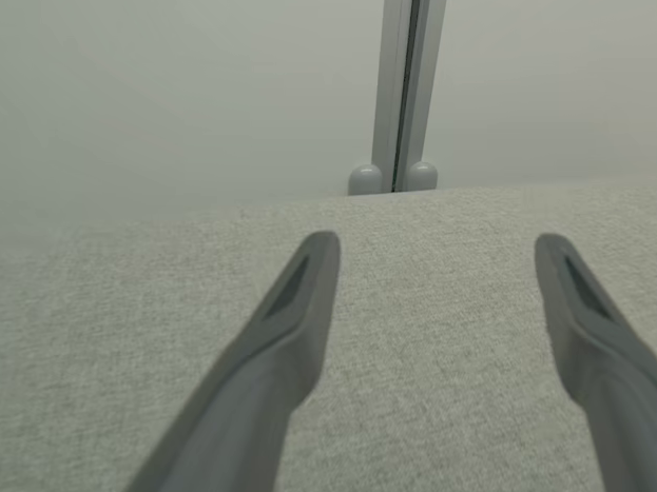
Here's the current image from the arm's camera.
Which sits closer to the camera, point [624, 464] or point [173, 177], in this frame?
point [624, 464]
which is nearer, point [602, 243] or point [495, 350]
point [495, 350]
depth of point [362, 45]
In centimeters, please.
52.0
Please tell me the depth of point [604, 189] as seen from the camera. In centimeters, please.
31.9
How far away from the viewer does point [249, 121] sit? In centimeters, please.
54.9
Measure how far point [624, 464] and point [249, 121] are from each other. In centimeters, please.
52.6
